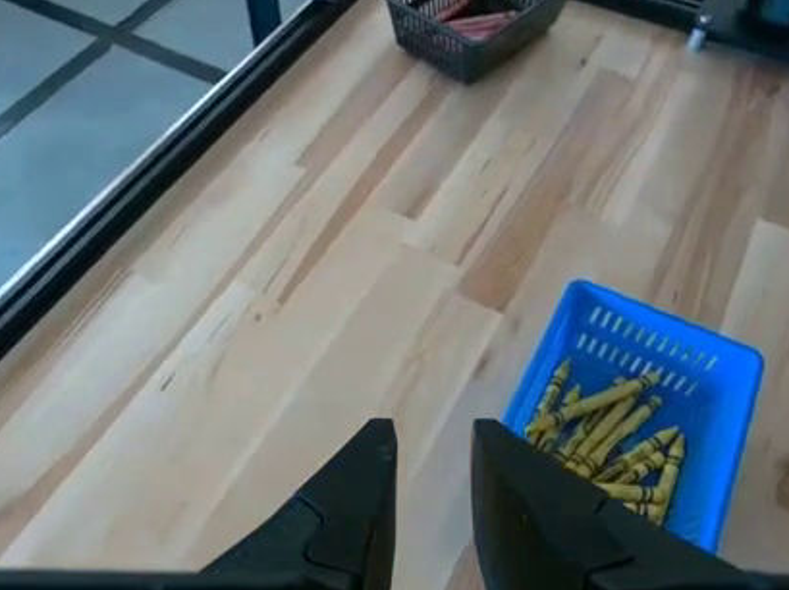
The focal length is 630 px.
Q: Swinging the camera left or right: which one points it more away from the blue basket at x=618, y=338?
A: left
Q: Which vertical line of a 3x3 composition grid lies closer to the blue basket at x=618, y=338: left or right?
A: right
